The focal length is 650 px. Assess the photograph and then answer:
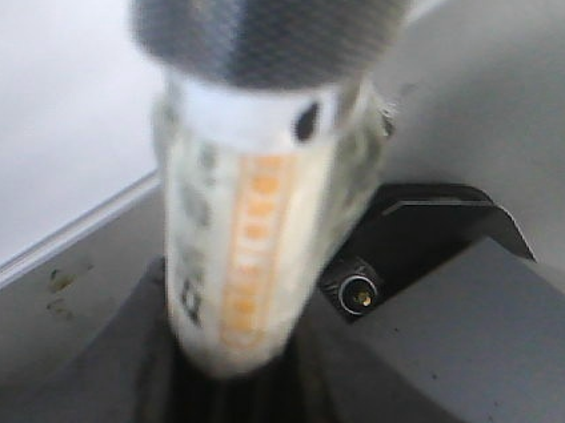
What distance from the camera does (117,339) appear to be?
0.291 feet

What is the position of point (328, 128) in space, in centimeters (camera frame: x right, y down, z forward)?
(0.5, -0.8, 6.6)

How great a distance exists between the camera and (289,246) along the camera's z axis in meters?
0.077

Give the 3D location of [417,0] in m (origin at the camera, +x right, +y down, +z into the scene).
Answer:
(0.064, -0.101, 0.312)

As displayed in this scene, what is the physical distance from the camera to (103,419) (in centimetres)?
6.9

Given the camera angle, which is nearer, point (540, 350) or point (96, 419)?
point (96, 419)

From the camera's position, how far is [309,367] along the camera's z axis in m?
0.087

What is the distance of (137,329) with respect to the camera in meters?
0.092

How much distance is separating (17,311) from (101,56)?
805 mm

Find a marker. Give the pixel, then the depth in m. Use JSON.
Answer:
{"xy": [248, 257], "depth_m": 0.076}

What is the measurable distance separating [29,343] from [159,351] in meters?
0.936

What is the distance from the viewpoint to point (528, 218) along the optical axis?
116.5 cm

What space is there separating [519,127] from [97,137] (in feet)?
3.308

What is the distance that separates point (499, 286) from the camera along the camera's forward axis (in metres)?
0.806

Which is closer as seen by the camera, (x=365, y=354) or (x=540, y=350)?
(x=365, y=354)

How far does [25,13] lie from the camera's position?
0.185 metres

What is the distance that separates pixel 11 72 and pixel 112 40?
3.6 cm

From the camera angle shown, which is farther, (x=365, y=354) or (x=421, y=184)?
(x=421, y=184)
